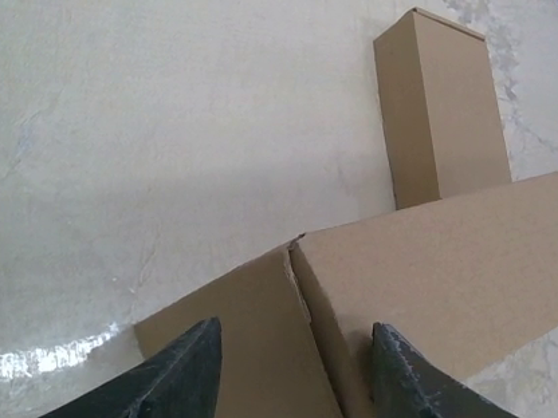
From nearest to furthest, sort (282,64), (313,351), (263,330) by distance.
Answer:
(313,351) < (263,330) < (282,64)

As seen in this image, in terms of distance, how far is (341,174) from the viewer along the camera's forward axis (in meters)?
0.418

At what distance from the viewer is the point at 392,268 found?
162 millimetres

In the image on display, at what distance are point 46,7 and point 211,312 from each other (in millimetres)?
246

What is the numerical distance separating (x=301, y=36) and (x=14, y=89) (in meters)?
0.224

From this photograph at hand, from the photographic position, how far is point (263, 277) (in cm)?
16.8

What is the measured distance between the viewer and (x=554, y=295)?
0.188m

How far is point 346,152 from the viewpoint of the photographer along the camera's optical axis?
0.428m

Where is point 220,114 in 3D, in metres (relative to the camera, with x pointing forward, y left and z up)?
(0.381, 0.040, 0.066)

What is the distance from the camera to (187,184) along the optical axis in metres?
0.351

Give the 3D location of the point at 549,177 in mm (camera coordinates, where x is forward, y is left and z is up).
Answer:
(225, -120, 14)

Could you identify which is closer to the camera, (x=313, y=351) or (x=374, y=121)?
(x=313, y=351)

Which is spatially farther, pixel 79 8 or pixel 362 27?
pixel 362 27

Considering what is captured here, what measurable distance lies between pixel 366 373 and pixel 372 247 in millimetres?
40

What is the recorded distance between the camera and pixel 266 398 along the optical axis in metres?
0.184

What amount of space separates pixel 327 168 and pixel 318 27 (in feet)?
0.431

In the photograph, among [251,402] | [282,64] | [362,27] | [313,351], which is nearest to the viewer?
[313,351]

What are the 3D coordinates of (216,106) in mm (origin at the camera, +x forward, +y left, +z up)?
(382, 43, 72)

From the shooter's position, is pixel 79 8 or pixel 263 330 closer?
pixel 263 330

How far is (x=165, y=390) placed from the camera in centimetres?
9.5

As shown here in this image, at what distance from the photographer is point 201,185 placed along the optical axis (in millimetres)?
356

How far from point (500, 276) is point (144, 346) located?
20.0 centimetres

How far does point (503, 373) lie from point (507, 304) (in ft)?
0.997
